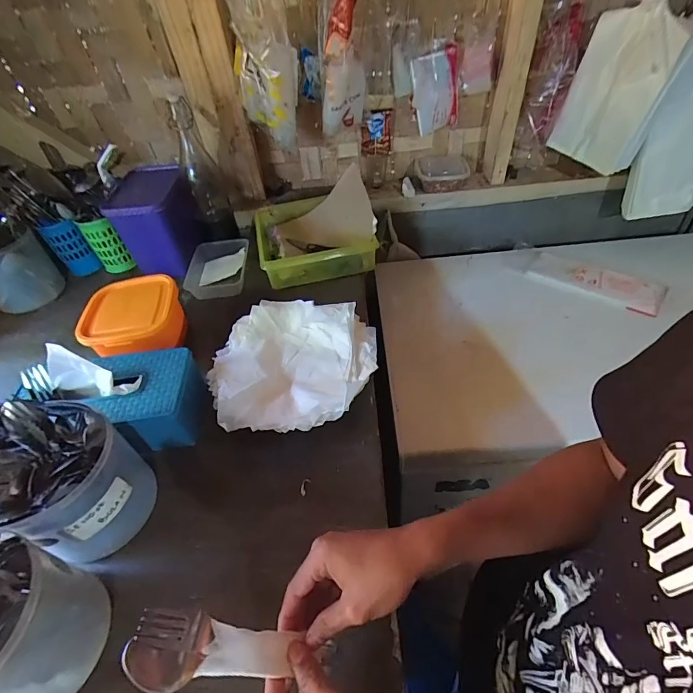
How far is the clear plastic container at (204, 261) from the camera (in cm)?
82.4
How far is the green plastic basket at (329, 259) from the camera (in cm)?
84.1
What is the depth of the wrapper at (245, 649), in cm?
31.4
